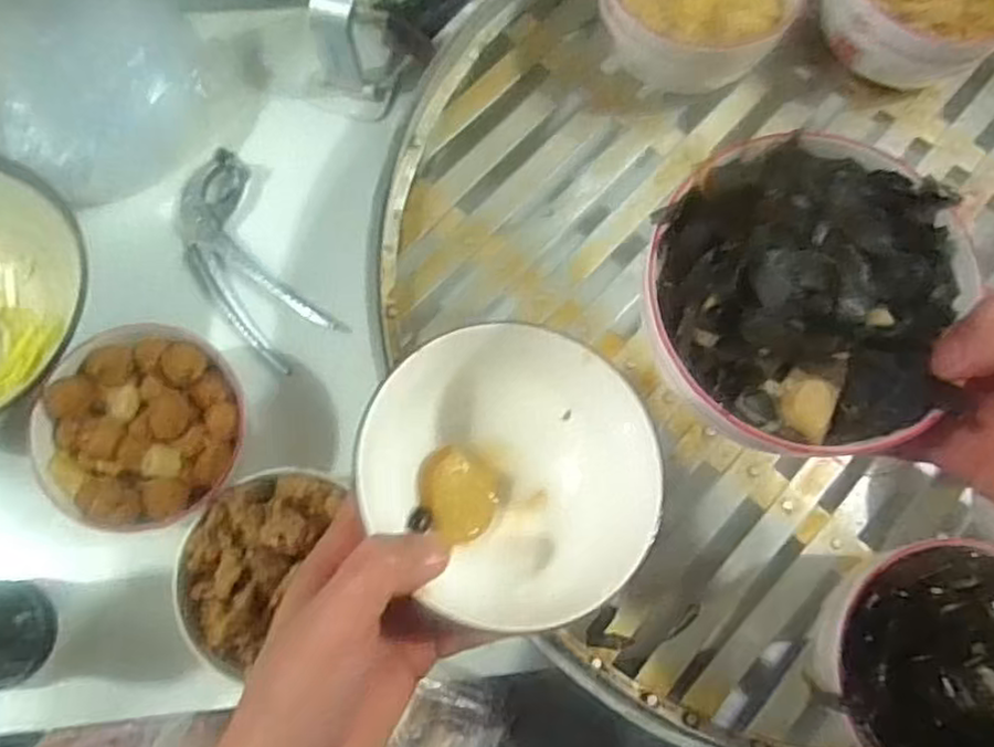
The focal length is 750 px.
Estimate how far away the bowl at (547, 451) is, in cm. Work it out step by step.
Edges: (508, 322), (508, 635)
True size ≈ 14.8 cm
Size in pixels = 635 − 322 = 313 px
Distance = focal length × true size ÷ size in pixels = 750 × 14.8 ÷ 313 = 35.5 cm
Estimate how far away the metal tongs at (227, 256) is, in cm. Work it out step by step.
Edges: (182, 187), (292, 367)
True size ≈ 15.9 cm
Size in pixels = √((292 − 182)² + (367 − 187)²) = 211 px
Distance = focal length × true size ÷ size in pixels = 750 × 15.9 ÷ 211 = 56.5 cm
